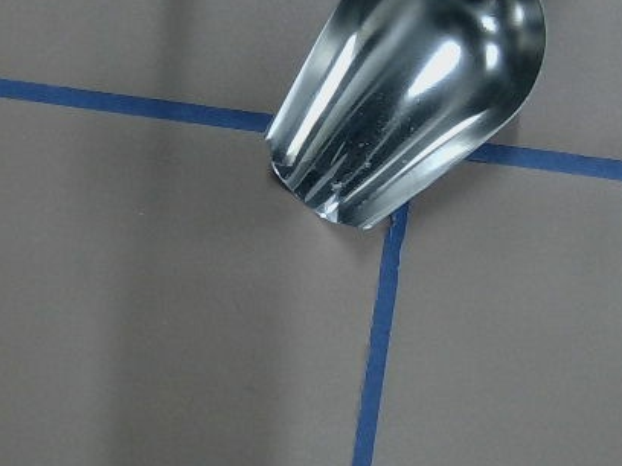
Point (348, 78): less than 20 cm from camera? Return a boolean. false
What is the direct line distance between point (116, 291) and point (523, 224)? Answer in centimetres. 21.5 cm
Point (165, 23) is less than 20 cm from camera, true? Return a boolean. false
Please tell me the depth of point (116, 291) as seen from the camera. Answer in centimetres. 37.6 cm
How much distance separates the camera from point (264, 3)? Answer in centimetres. 36.4 cm
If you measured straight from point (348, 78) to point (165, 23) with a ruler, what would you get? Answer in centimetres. 10.5 cm
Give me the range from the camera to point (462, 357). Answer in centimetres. 36.4 cm
